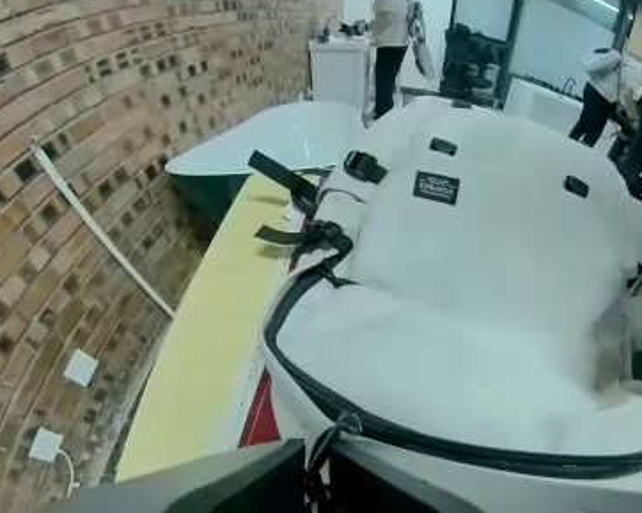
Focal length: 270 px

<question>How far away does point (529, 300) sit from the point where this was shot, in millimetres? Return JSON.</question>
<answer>{"answer_mm": 207}</answer>
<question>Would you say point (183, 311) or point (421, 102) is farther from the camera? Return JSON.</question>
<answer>{"answer": "point (421, 102)"}</answer>
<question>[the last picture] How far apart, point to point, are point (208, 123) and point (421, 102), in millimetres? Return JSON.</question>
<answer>{"answer_mm": 1007}</answer>
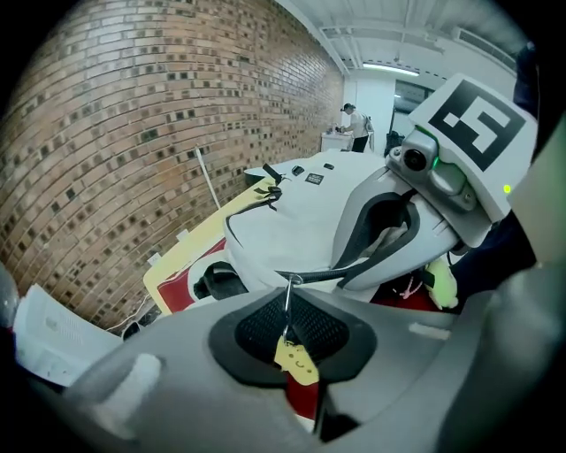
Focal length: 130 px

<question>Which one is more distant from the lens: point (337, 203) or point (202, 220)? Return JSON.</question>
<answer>{"answer": "point (202, 220)"}</answer>
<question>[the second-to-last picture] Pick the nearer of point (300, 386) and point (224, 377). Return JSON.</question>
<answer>{"answer": "point (300, 386)"}</answer>
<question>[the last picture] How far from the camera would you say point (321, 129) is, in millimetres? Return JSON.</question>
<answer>{"answer_mm": 2142}</answer>
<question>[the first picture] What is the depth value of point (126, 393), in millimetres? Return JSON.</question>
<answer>{"answer_mm": 726}</answer>
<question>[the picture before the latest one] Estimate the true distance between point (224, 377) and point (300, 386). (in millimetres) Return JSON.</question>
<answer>{"answer_mm": 112}</answer>
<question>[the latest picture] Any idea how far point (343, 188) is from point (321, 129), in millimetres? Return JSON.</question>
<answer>{"answer_mm": 2544}</answer>
